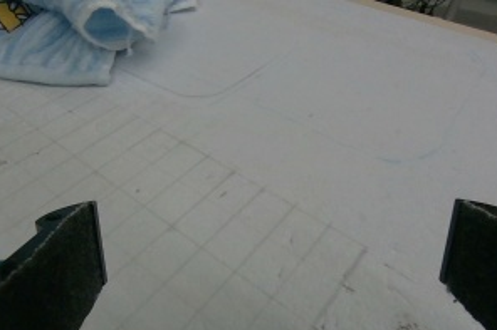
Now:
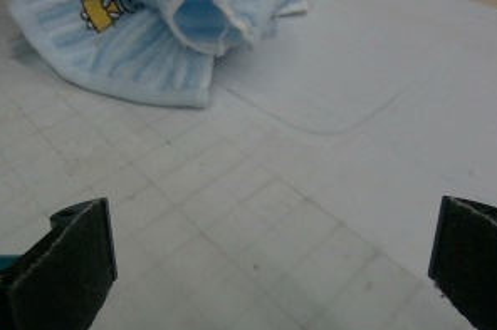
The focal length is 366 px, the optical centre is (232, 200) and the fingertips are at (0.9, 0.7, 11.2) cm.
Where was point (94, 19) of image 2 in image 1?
[3, 20]
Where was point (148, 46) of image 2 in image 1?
[55, 40]
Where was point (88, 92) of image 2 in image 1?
out of view
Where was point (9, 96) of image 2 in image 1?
out of view
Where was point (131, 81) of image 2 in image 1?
[40, 68]
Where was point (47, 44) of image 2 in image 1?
out of view
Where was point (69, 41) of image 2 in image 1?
out of view
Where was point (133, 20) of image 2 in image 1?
[39, 19]
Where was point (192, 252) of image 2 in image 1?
[86, 185]
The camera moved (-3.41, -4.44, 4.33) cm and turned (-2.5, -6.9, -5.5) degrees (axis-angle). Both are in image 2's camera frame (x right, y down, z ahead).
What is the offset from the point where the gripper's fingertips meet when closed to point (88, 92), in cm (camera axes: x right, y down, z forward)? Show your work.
Same point in image 1: out of view, so can't triangulate
Depth by eye ≈ 22.4 cm
Right of the camera = (x - centre x) · depth / focal length = (88 - 232) · 22.4 / 366 = -8.8 cm
Down from the camera = (y - centre y) · depth / focal length = (92 - 200) · 22.4 / 366 = -6.6 cm
Offset = (right, down, depth) - fingertips = (-8.8, -6.6, 22.4) - (0.9, 0.7, 11.2) = (-9.7, -7.3, 11.2) cm
Between the fingers? no
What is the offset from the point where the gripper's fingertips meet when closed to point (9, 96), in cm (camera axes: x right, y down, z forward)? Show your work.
Same point in image 1: out of view, so can't triangulate
Depth by eye ≈ 22.5 cm
Right of the camera ≈ -13.9 cm
Down from the camera ≈ -6.5 cm
Offset = (right, down, depth) - fingertips = (-13.9, -6.5, 22.5) - (0.9, 0.7, 11.2) = (-14.8, -7.2, 11.3) cm
Between the fingers? no
